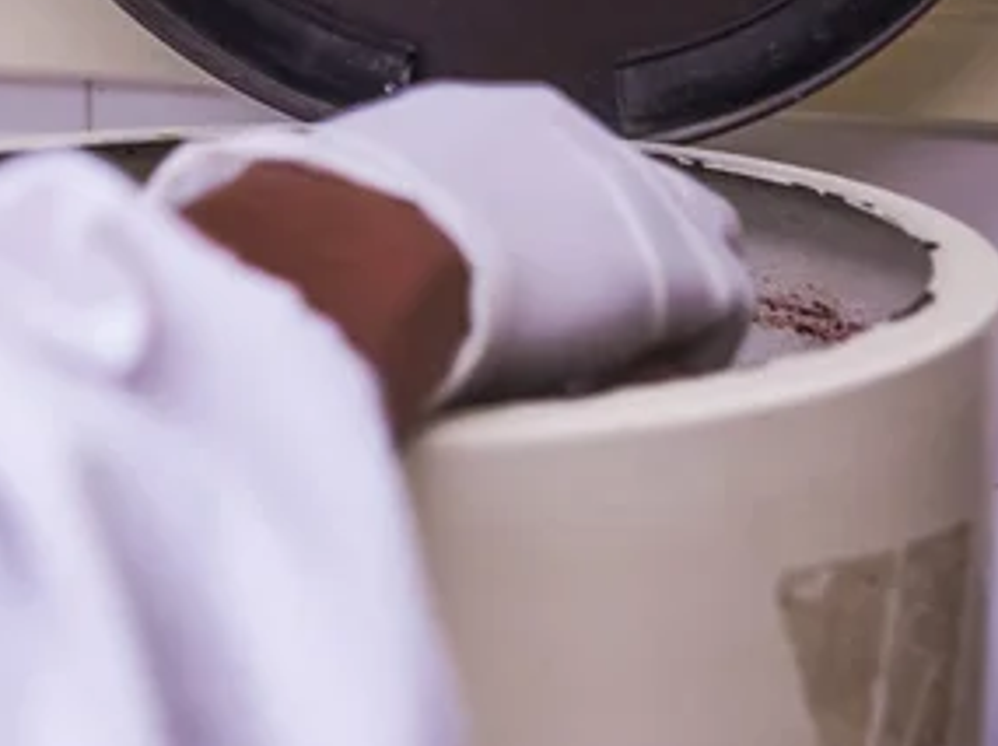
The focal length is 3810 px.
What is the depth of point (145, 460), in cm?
72.8
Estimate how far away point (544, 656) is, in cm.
82.0
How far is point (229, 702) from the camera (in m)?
0.727
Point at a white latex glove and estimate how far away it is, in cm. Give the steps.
Pixel: (530, 225)
Endpoints: (187, 148), (747, 316)
Size in pixels = sqrt((747 - 187)^2 + (316 - 148)^2) = 585 px
Actual size ≈ 13.0 cm
Distance from the camera = focal length * actual size / size in pixels = 3810 * 13.0 / 585 = 84.7 cm
